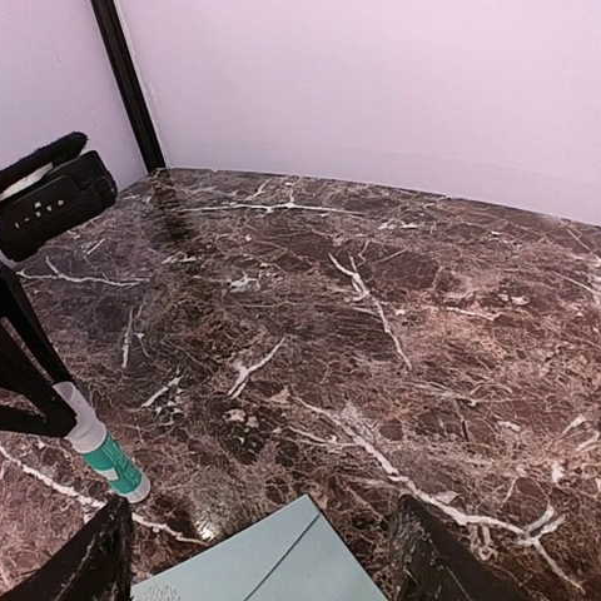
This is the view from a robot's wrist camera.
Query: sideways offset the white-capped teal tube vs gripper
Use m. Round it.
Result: 0.09 m left
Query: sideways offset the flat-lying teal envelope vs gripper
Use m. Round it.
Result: 0.02 m right
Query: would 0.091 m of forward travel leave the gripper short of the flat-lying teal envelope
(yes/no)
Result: no
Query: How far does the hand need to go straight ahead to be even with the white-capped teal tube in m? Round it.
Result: 0.10 m
